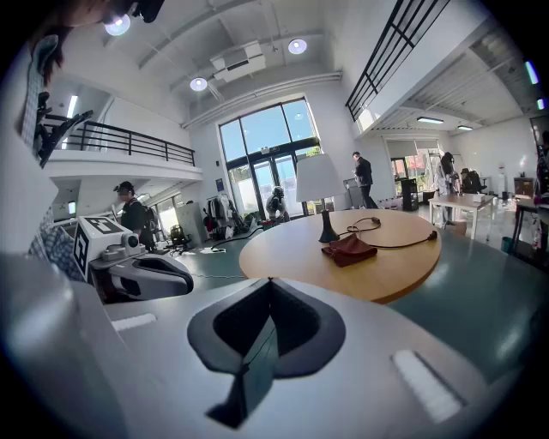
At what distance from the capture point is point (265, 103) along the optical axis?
3561 mm

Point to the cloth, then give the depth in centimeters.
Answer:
[348,248], 37.4 centimeters

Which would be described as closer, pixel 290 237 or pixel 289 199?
pixel 290 237

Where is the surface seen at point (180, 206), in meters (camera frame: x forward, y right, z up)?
(4.335, -3.505, 0.386)

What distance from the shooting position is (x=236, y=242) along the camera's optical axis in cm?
349.2

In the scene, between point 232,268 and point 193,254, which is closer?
point 232,268

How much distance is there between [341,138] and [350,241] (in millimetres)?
4225

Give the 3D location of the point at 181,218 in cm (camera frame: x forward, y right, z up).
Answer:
(434.1, -346.3, -7.4)

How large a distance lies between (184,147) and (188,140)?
409mm

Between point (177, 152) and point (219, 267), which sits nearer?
point (219, 267)

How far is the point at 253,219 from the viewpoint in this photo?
4.437 meters

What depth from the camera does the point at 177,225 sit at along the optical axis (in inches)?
172.10

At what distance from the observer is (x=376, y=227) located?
0.489m

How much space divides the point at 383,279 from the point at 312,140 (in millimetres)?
4472

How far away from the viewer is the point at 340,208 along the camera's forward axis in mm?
3649

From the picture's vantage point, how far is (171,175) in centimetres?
323.9

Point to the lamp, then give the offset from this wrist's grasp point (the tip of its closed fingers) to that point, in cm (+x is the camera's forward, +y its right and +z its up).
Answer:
(318, 180), offset (33.2, 17.2, 18.1)

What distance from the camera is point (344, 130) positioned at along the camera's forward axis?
10.643ft

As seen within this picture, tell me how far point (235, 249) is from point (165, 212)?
4.087m
